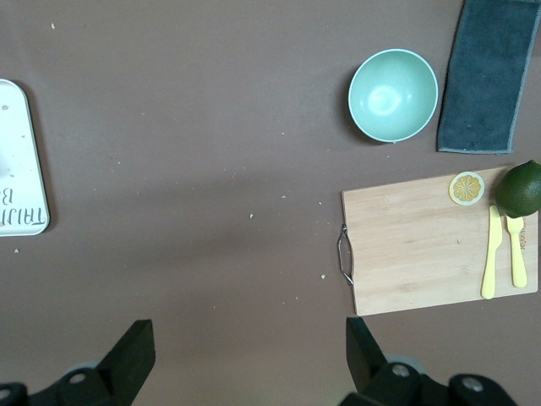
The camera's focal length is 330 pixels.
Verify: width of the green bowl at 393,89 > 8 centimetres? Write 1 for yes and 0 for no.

1

